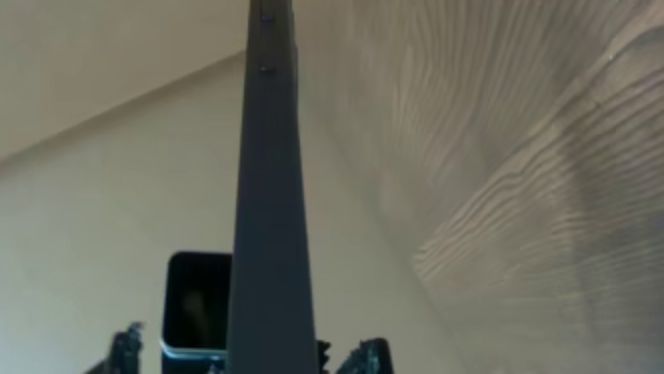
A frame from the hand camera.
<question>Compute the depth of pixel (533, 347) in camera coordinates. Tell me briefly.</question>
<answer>Depth: 59.8cm.</answer>
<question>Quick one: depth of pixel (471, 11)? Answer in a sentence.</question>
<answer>The depth is 39.1cm.</answer>
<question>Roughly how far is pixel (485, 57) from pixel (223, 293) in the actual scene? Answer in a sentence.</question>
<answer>My estimate is 23.0cm.</answer>
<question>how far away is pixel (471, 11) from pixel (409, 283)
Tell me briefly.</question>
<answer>Estimated: 61.6cm.</answer>
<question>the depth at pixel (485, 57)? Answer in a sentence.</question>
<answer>Its depth is about 40.4cm.</answer>
